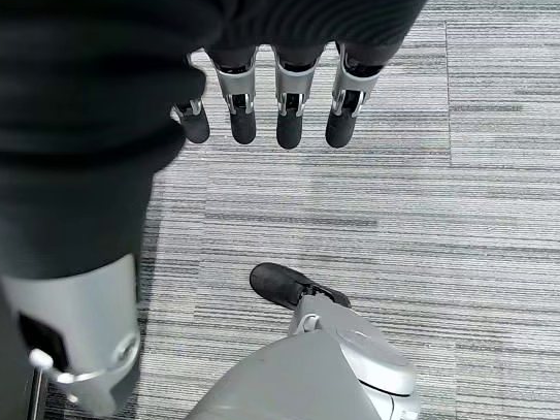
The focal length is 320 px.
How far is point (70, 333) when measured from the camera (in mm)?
70

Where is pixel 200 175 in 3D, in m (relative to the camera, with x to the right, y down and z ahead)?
(-0.153, -0.066, 0.624)

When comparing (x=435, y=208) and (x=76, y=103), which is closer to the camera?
(x=76, y=103)

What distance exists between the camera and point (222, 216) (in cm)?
60.6

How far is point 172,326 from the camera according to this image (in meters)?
0.575

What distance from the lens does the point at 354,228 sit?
1.923 feet

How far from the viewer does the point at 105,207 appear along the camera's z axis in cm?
6.1

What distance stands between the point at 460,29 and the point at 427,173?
0.962ft

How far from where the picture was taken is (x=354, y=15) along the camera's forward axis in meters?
0.081

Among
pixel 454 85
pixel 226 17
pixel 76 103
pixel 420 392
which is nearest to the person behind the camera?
pixel 76 103

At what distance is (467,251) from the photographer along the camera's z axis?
1.863ft

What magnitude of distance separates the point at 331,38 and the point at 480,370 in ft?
2.028

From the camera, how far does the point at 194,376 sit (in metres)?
0.557

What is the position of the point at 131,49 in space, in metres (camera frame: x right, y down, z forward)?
(-0.024, -0.026, 0.053)

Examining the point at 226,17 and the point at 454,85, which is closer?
the point at 226,17

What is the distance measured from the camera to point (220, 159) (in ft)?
2.056

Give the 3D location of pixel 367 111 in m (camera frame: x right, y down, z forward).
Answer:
(0.164, -0.184, 0.626)

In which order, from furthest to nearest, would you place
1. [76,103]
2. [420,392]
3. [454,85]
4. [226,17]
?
1. [454,85]
2. [420,392]
3. [226,17]
4. [76,103]

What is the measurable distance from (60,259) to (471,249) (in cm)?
62.8

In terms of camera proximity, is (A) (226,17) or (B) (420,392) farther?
(B) (420,392)

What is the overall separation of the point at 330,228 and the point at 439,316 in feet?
0.748

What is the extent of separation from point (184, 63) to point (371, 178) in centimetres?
56.8
